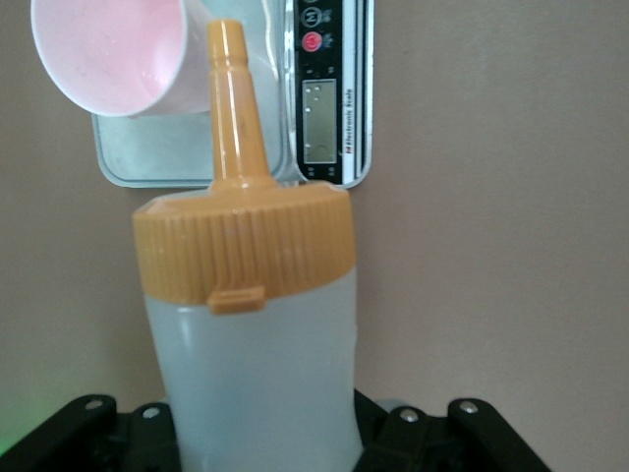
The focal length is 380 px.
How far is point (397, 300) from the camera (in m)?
0.295
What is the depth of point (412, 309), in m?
0.294
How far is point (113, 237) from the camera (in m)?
0.336
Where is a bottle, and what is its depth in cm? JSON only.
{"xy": [248, 260], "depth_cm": 7.3}
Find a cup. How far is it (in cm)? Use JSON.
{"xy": [125, 58], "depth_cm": 20.6}
